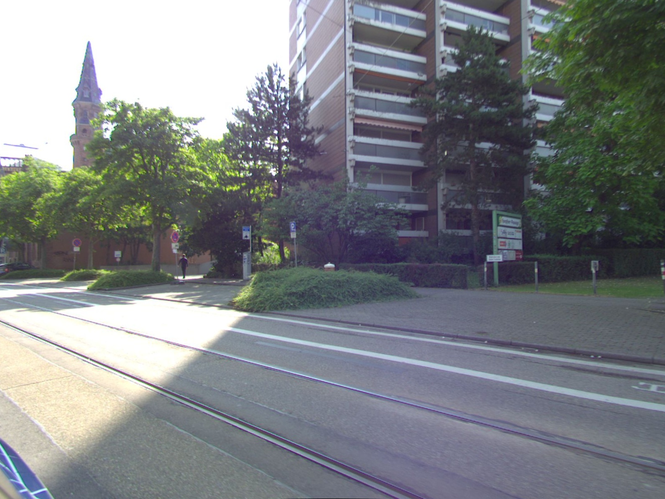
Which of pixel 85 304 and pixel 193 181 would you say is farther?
pixel 193 181

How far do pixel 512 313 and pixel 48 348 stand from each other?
31.6 feet

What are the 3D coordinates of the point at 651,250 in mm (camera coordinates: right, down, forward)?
(13853, 24, 17919)

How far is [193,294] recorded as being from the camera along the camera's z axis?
17091 mm

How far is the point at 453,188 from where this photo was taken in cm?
2547

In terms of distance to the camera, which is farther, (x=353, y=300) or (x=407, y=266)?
(x=407, y=266)

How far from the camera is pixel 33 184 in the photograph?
3759cm

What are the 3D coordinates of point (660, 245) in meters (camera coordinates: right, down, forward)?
(15.42, -0.18, 19.43)

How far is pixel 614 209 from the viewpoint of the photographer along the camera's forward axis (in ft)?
57.5

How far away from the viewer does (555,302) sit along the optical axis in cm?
1132

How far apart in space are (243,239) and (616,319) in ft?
68.6

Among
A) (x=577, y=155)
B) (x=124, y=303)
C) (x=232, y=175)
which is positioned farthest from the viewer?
(x=232, y=175)

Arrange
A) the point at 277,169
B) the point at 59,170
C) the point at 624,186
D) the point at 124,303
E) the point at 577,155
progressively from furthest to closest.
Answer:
the point at 59,170 > the point at 277,169 > the point at 577,155 > the point at 624,186 > the point at 124,303

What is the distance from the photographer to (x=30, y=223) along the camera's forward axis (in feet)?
124

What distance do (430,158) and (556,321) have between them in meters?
17.4

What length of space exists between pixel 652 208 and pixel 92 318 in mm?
19986

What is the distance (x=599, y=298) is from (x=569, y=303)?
1709 mm

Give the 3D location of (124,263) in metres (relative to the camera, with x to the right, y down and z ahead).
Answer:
(-23.72, 1.55, 47.33)

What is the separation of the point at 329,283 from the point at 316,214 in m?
9.76

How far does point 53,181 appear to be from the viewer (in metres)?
37.6

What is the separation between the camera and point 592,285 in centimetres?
1538

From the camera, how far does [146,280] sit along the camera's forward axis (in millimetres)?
20673
